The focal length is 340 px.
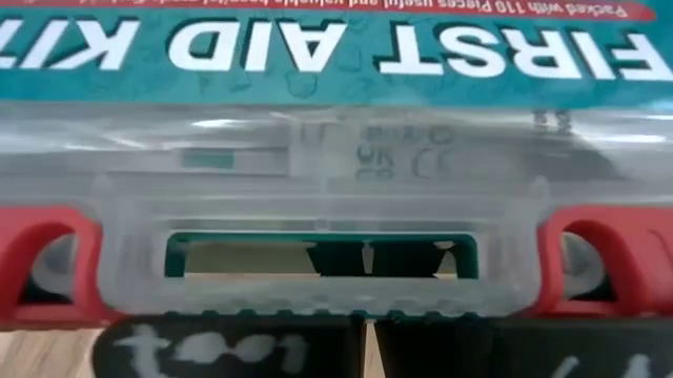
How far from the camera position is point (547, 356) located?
3.6 cm

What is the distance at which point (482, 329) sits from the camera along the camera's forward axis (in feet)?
0.126

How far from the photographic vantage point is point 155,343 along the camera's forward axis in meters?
0.036

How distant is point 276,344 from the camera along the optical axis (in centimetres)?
3.6

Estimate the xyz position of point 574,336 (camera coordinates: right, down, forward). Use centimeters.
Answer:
(2.5, 1.5, 3.5)

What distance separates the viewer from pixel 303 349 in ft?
0.118

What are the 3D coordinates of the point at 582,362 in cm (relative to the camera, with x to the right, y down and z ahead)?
(2.6, 1.8, 3.6)

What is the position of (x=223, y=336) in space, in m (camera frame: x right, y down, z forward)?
(-0.012, 0.015, 0.035)

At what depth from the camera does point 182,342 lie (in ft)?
0.117

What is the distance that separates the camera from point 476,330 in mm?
40

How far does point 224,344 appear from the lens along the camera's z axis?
3.6 centimetres

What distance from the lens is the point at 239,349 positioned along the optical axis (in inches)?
1.41
